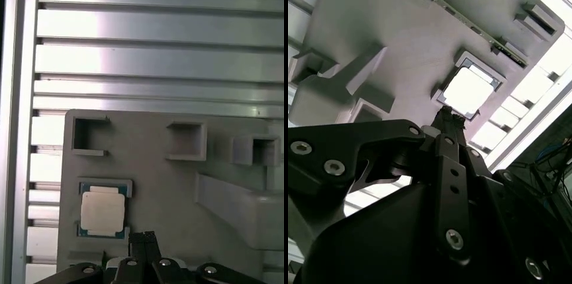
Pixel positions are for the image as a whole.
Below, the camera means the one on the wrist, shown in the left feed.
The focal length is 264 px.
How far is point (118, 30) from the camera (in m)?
0.289
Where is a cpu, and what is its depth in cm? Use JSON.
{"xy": [103, 212], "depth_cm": 26.3}
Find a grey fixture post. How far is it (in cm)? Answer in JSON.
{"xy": [247, 211], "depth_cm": 14.3}
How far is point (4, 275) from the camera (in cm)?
28.3
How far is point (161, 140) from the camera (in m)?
0.280
